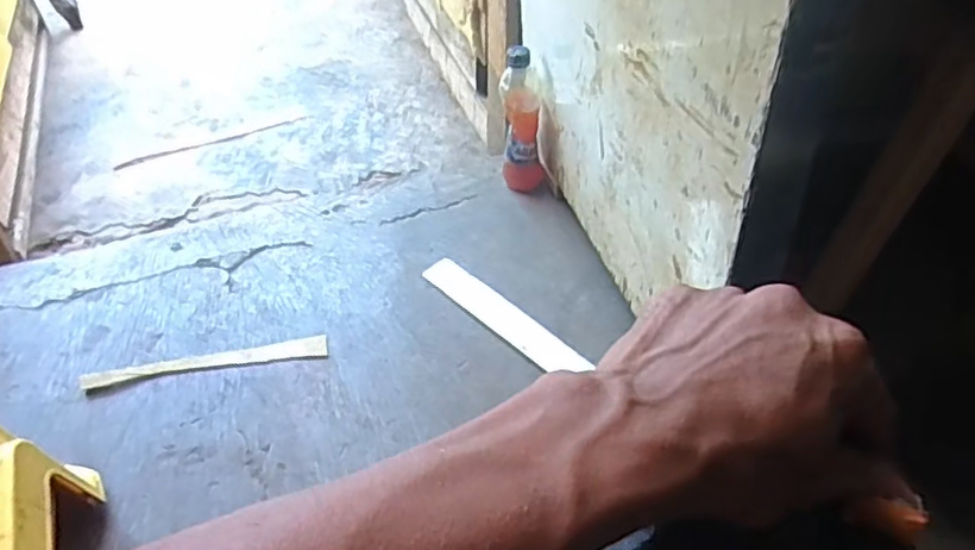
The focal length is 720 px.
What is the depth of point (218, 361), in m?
0.913
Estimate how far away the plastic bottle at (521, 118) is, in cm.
107.9
